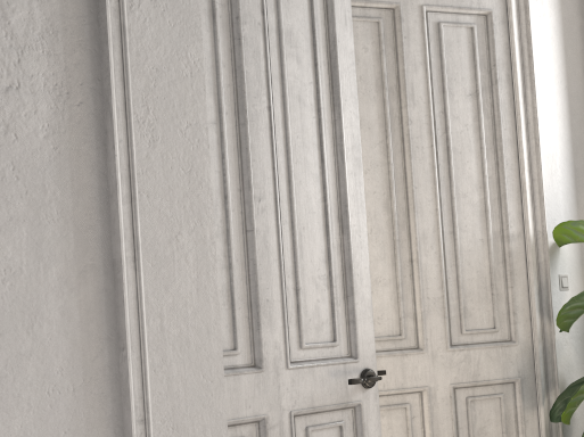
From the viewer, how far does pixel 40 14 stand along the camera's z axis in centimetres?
322

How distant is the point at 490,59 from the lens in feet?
16.0

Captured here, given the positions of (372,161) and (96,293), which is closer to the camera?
(96,293)

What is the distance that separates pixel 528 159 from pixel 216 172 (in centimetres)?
188

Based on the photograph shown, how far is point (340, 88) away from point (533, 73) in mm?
1292

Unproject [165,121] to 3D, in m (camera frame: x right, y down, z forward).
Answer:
(-0.42, -0.32, 3.48)

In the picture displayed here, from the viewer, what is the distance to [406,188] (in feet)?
15.2

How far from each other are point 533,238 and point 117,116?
230 cm

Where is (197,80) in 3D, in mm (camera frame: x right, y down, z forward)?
(-324, -477, 3587)

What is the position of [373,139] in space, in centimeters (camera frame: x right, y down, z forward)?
(38, -36, 463)

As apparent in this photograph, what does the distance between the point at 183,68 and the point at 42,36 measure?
52 centimetres

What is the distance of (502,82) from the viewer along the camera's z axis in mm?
4860

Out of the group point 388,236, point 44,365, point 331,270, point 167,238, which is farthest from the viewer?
point 388,236

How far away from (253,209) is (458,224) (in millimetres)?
1373

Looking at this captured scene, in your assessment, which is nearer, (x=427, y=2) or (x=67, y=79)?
(x=67, y=79)

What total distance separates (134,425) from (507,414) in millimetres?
2120

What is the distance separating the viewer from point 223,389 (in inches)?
137

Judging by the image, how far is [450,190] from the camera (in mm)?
4717

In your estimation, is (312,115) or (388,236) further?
(388,236)

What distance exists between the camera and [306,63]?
4.01 metres

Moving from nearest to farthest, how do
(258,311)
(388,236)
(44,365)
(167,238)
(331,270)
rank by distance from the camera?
(44,365) → (167,238) → (258,311) → (331,270) → (388,236)

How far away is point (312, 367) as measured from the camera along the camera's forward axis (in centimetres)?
379

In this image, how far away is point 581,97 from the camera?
5267mm
